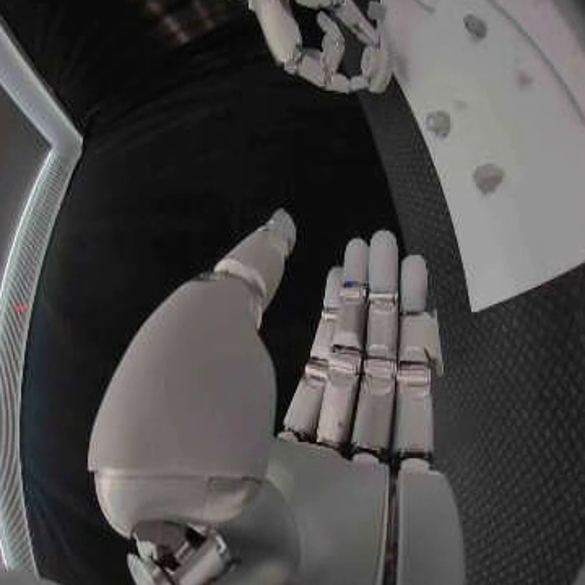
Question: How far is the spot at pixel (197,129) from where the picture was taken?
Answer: 90.2cm

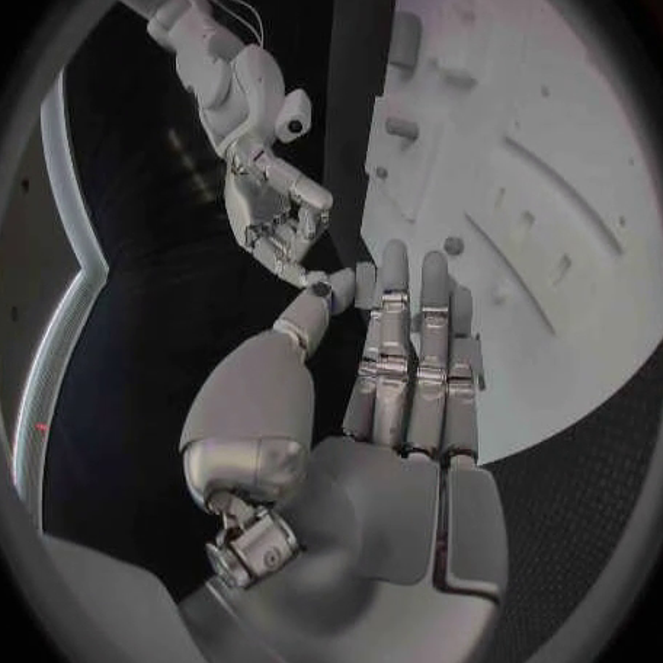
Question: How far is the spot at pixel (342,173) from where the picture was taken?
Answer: 45.6cm

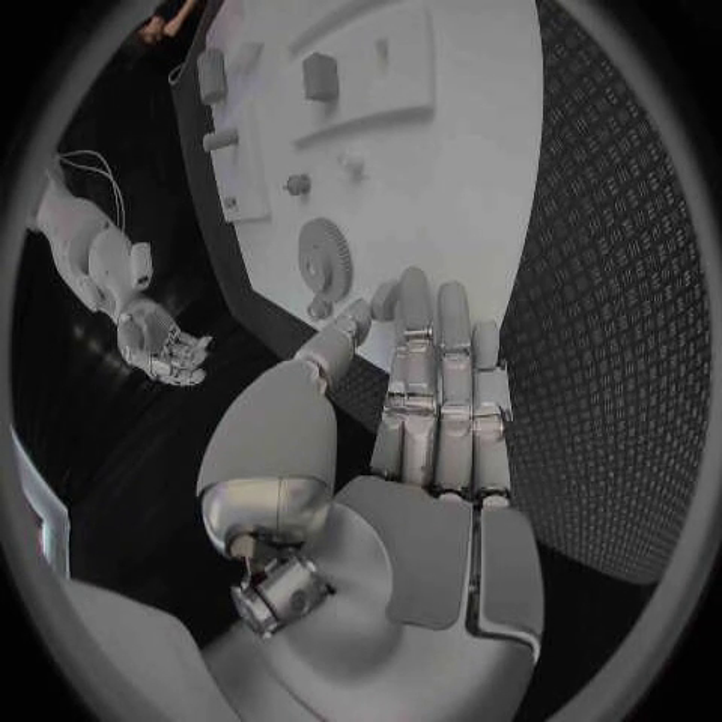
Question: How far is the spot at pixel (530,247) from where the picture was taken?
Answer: 7.5cm

